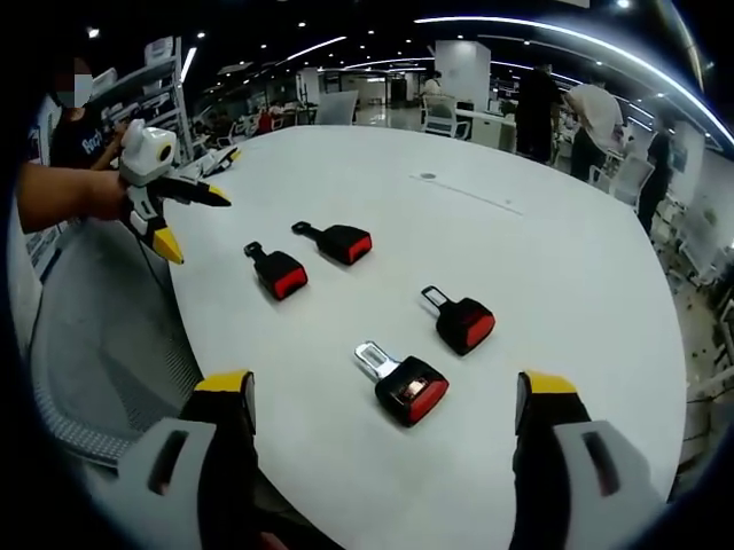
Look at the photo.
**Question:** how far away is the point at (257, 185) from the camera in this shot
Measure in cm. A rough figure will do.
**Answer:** 58 centimeters

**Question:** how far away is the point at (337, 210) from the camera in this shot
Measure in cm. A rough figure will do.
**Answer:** 45 centimeters

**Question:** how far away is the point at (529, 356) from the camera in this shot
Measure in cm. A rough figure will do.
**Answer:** 22 centimeters

